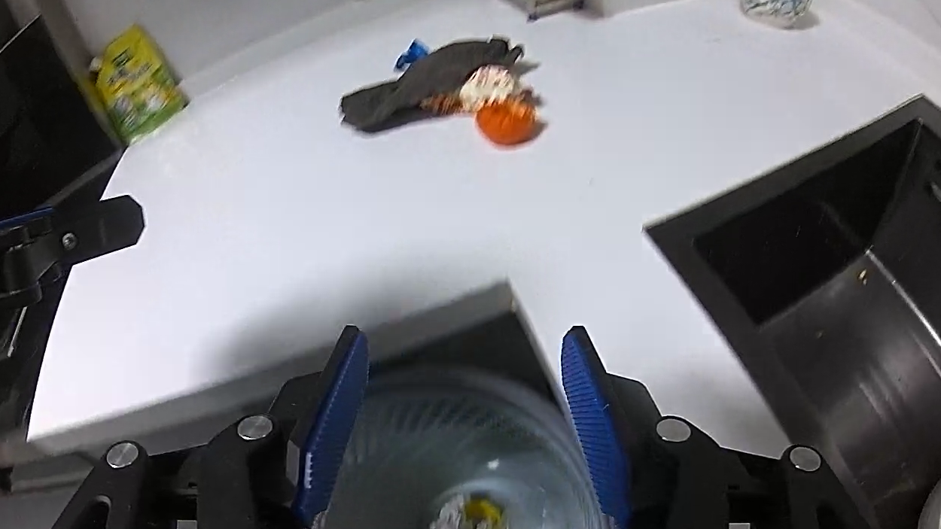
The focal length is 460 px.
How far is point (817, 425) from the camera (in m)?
0.174
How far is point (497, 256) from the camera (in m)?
0.304
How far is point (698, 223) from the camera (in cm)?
28.4
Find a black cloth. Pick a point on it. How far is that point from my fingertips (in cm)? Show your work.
Where the fingertips would meet: pixel (468, 360), depth ≈ 12.9 cm
Black cloth: pixel (384, 105), depth ≈ 42.6 cm
Forward = object depth - fingertip depth = 42.6 - 12.9 = 29.7 cm
Right of the fingertips ≈ -7.7 cm
Down from the fingertips ≈ -15.7 cm
Straight-line distance = √(forward² + right² + down²) = √(29.7² + (-7.7)² + (-15.7)²) = 34.5 cm
